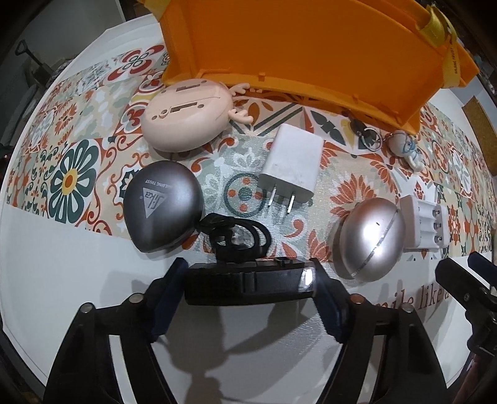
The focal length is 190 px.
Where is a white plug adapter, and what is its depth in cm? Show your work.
Pixel: (290, 170)
Endpoints: (266, 160), (317, 179)
Apparent size = √((317 − 266)² + (179 − 160)²) = 54 px
Real size ≈ 3.5 cm
Distance = focal length × real size ÷ apparent size = 190 × 3.5 ÷ 54 = 12.3 cm
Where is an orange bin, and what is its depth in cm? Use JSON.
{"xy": [263, 51], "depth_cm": 11.6}
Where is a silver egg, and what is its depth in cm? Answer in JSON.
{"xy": [373, 230], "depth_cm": 10.2}
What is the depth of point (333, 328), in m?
0.067
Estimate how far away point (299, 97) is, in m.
0.159
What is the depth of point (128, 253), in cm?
12.1
